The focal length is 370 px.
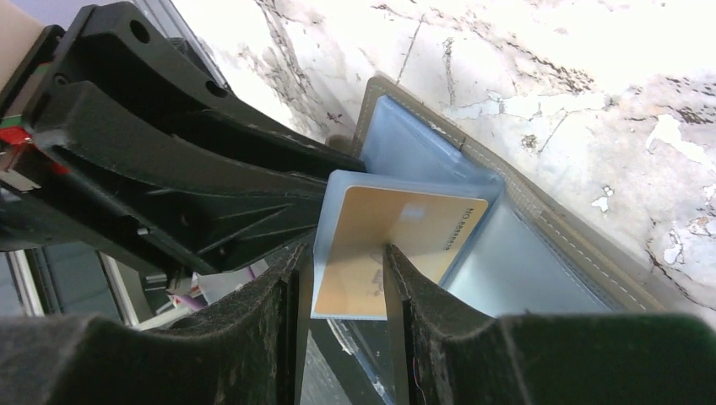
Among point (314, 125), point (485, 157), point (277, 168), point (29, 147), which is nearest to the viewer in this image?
point (29, 147)

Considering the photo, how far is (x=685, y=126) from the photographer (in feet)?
0.32

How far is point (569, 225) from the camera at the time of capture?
0.13 m

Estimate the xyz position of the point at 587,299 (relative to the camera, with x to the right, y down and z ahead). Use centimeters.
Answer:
(8.2, 3.4, 13.1)

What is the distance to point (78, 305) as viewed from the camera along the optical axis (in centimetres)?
168.9

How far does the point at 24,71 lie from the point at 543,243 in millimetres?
183

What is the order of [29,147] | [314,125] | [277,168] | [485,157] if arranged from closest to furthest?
[29,147], [485,157], [277,168], [314,125]

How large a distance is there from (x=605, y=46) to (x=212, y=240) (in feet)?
0.52

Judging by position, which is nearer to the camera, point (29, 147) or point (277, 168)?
point (29, 147)

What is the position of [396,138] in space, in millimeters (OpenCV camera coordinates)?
(17, -30, 168)

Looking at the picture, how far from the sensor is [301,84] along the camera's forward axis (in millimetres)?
228

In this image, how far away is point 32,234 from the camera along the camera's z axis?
0.14 m

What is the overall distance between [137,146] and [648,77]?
0.495 ft

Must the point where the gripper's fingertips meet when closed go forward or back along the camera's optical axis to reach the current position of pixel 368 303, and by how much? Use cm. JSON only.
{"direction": "forward", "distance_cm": 2.4}

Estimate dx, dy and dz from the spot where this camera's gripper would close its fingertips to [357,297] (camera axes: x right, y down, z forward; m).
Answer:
(0.004, 0.024, 0.020)

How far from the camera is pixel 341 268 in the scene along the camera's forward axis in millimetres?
155

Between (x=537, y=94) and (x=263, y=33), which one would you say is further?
(x=263, y=33)

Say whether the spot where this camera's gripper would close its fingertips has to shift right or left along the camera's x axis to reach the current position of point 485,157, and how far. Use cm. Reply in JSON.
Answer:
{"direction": "right", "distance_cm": 5.5}

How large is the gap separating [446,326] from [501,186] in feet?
0.29

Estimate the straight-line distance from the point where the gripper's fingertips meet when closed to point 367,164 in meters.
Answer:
0.06

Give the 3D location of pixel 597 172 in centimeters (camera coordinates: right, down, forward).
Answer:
(7.6, -1.0, 11.6)

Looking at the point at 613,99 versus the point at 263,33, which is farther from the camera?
the point at 263,33

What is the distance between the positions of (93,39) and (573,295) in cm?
19.0

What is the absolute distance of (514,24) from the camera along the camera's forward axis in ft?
0.40

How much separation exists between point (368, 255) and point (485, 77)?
0.08m

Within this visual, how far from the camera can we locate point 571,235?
129 millimetres

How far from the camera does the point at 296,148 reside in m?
0.17
